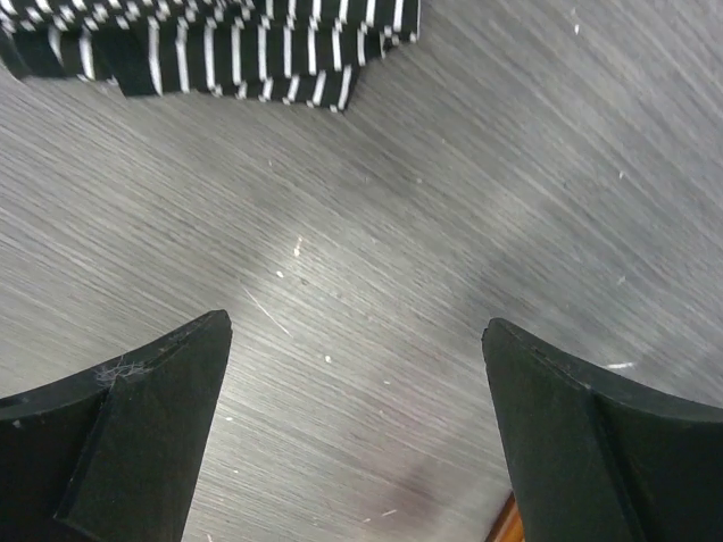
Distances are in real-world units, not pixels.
Between the spot at (168, 97) and the spot at (317, 102), the distance is 6.1 cm.
Between the spot at (584, 83) and the spot at (312, 223), the distance is 12.8 cm.
Between the spot at (515, 370) and the spot at (430, 465), the distance is 18.8 cm.
Measured from the camera, the spot at (584, 83) is 17.9 cm away.
The depth of the spot at (312, 223) is 20.4 cm.
